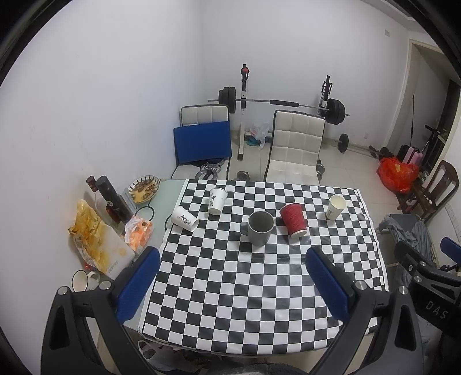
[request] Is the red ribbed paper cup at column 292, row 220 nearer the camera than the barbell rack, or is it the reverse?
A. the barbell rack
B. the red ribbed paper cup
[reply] B. the red ribbed paper cup
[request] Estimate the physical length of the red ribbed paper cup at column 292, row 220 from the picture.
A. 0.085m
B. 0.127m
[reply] B. 0.127m
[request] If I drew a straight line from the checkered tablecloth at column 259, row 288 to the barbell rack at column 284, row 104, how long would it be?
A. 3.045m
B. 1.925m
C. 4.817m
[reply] B. 1.925m
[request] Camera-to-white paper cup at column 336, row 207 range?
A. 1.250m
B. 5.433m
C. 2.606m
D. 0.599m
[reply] D. 0.599m
